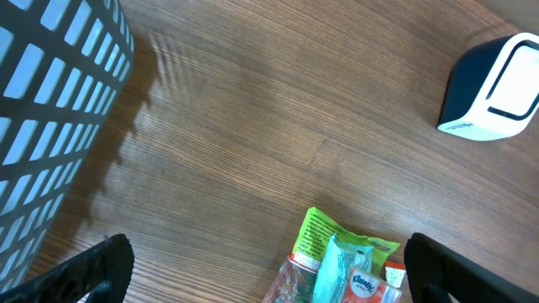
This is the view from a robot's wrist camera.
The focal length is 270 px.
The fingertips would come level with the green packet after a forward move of 0.191m.
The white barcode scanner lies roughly 0.367m from the fingertips.
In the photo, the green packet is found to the right of the gripper.
